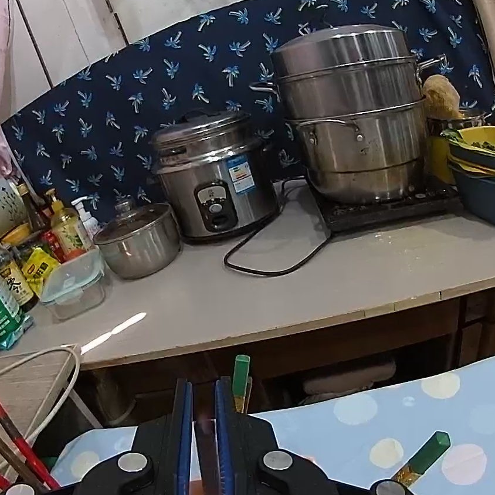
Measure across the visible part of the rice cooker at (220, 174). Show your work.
True span ≈ 22.4 cm
Edge pixels: (164, 191), (265, 161)
Span in pixels = sqrt((265 - 164)^2 + (191 - 161)^2) = 105 px
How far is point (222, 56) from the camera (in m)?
0.767
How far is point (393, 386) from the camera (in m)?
0.368
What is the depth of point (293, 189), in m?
0.933
